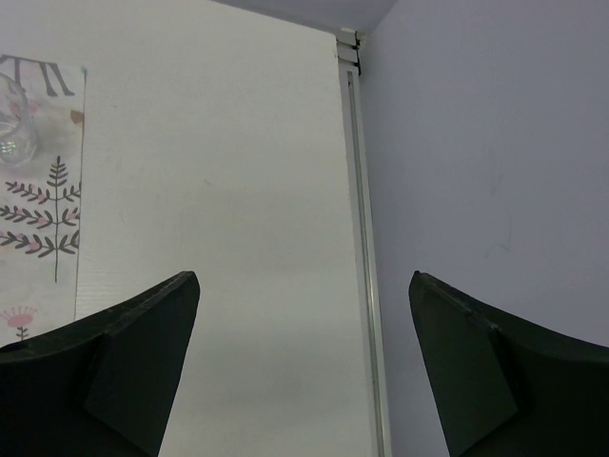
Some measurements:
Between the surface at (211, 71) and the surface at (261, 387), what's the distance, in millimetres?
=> 355 mm
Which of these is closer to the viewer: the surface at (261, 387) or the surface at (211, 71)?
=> The surface at (261, 387)
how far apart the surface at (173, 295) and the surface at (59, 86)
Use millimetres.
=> 353 mm
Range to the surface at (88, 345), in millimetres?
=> 77 mm
